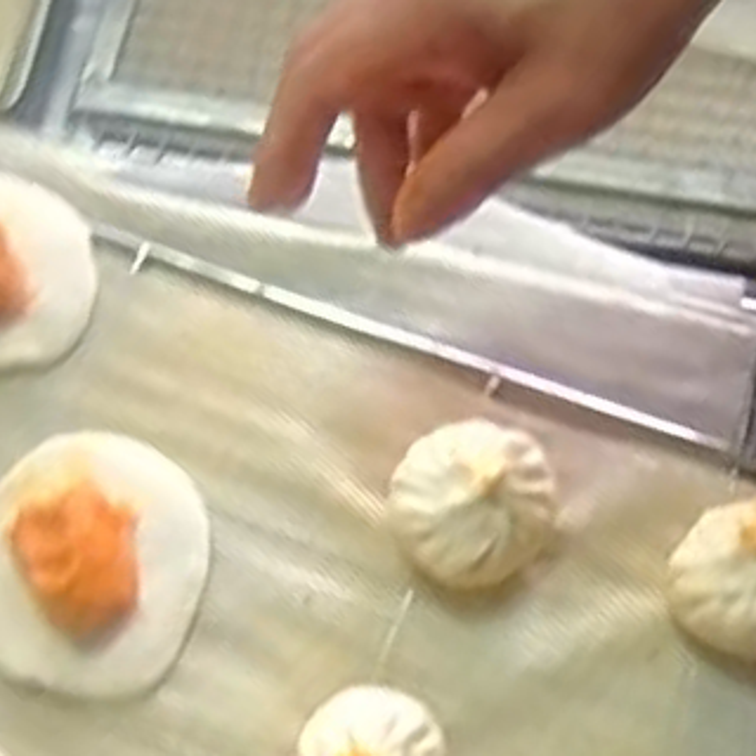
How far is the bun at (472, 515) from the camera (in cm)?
48.5
